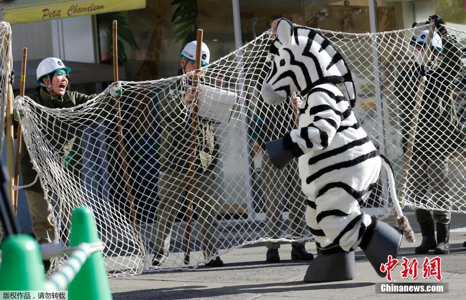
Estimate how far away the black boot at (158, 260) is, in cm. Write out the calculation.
Endpoints: (151, 259), (165, 259)
True size ≈ 12.0 cm
Apparent size = 165 - 151 = 14 px
Focal length ≈ 1230 px
Depth = focal length * true size / apparent size = 1230 * 12.0 / 14 = 1054.3 cm
